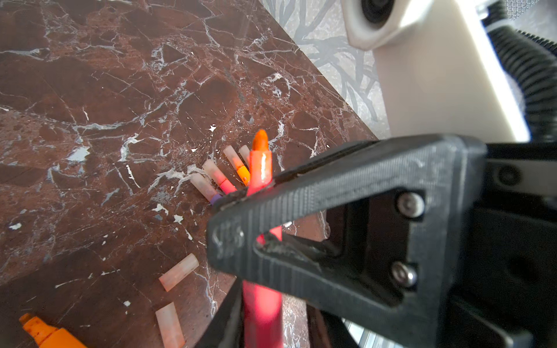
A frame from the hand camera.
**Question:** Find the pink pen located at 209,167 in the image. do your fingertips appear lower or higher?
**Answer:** lower

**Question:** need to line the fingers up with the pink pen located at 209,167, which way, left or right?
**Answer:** left

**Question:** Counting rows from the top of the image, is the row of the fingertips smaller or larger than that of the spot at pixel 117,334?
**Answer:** smaller

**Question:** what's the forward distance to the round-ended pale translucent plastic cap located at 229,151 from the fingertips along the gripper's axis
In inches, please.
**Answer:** about 8.5 inches

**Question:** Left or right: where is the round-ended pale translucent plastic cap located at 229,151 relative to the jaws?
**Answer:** left

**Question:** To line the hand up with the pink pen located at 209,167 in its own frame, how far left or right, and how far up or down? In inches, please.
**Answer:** 3.5 inches to the left, then 1.0 inches down

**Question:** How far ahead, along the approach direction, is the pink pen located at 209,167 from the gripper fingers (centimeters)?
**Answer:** about 18.3 centimeters

